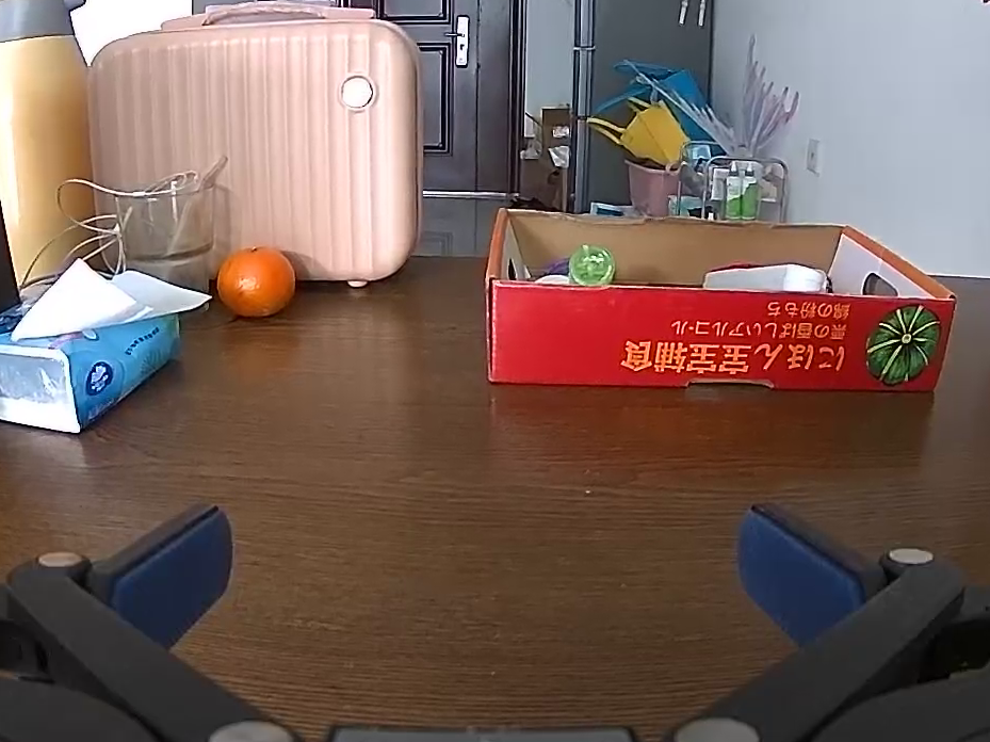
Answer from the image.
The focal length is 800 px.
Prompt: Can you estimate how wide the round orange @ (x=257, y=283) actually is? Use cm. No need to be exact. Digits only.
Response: 7

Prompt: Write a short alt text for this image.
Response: Gripper view of a cluttered wooden tabletop

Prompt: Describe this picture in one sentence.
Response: An open gripper faces a dark wooden table holding a pink case, an orange, a pack of tissues, a clear cup and a red cardboard box with a few items inside.

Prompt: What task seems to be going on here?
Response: Possibly tidying items into a box

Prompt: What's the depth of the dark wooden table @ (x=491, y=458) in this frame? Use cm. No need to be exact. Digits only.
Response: 43

